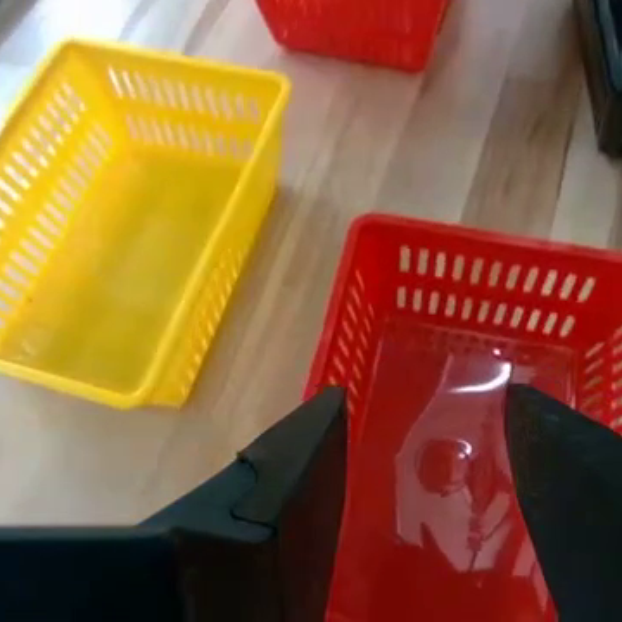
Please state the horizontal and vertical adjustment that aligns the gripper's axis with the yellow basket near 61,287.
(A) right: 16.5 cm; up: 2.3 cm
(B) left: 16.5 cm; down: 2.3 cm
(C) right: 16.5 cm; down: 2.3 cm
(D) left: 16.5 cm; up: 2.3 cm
B

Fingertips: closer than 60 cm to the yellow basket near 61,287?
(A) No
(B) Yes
B

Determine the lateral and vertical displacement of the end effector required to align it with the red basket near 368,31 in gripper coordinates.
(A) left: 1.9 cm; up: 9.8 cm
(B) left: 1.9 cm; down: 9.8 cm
A

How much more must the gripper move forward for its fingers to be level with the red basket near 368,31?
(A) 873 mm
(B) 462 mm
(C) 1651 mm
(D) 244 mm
D

